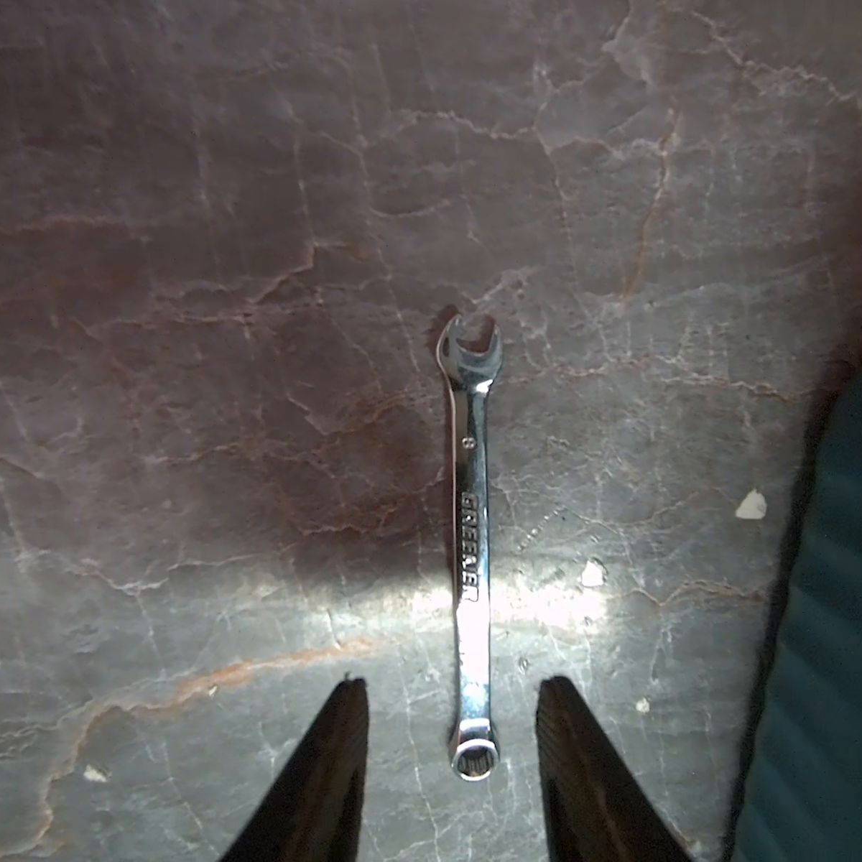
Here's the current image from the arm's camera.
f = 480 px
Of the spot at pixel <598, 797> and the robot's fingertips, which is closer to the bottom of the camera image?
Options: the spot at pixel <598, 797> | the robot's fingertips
the spot at pixel <598, 797>
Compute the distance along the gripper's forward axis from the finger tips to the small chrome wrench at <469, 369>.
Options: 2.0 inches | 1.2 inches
2.0 inches
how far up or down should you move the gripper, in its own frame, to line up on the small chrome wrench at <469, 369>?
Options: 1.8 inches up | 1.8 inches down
1.8 inches up
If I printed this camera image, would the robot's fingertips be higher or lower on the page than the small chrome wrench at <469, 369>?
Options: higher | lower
lower
